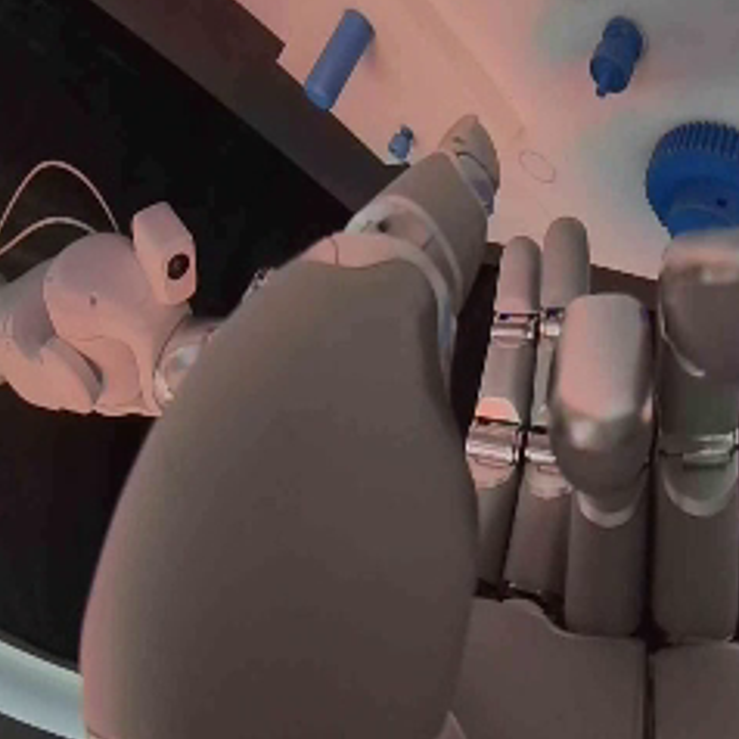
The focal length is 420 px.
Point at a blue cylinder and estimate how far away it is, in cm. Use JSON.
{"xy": [352, 35], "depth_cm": 16.5}
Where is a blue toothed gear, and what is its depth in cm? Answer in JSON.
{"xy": [706, 175], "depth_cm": 12.5}
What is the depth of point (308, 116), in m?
0.354
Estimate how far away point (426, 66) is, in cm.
18.1
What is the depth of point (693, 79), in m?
0.111
